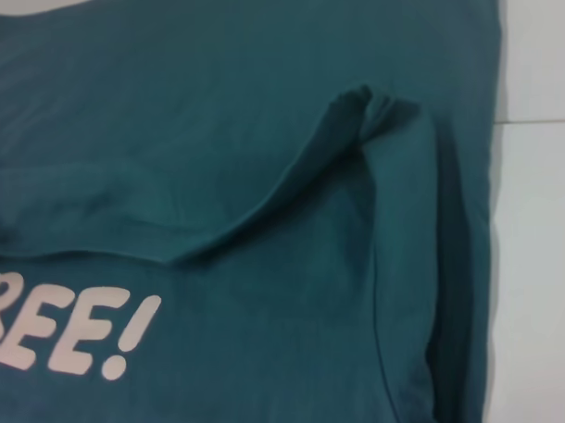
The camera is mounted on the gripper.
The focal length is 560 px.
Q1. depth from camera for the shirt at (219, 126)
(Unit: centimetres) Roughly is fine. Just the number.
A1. 41

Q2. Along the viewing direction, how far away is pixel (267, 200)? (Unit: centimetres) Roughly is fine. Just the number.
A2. 32

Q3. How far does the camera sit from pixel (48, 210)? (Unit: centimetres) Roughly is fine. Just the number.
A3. 41

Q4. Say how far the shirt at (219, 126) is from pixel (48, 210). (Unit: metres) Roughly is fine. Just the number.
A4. 0.14

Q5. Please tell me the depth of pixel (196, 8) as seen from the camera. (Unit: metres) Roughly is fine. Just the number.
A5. 0.53

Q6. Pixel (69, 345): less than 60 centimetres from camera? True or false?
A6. true

